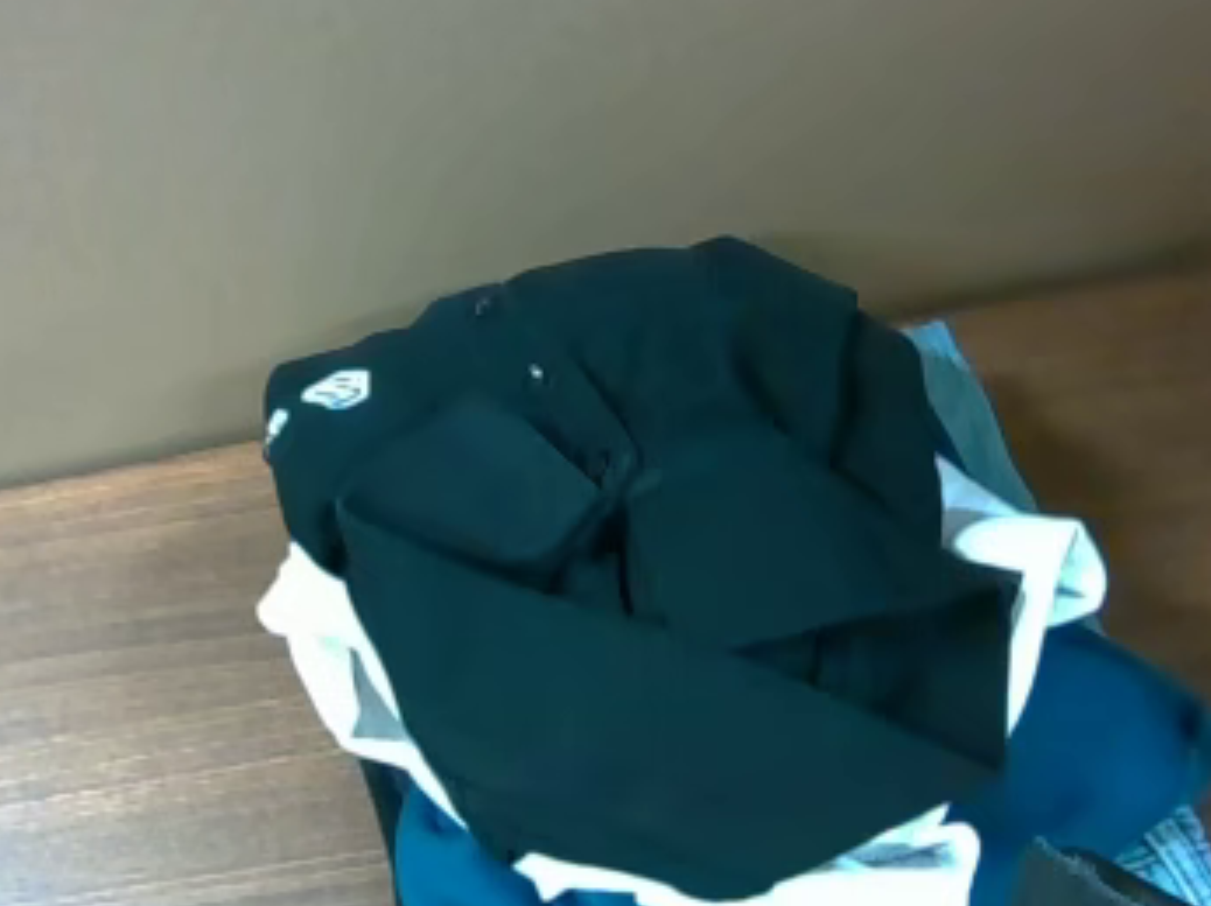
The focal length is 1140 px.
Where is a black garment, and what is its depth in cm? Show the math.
Position in the image: (607, 470)
Endpoints: (531, 272), (785, 876)
Size in the image = √((785 - 531)² + (876 - 272)²) = 655 px
Physical size ≈ 20.6 cm
Distance from the camera = focal length × physical size / size in the image = 1140 × 20.6 / 655 = 35.9 cm
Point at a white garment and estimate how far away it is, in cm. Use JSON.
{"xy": [880, 897], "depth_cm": 29.8}
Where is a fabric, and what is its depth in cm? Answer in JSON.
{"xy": [1118, 743], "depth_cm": 35.5}
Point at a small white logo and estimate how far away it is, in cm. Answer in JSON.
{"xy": [341, 390], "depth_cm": 37.2}
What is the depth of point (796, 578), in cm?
31.8
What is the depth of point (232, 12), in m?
0.37
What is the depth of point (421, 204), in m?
0.45
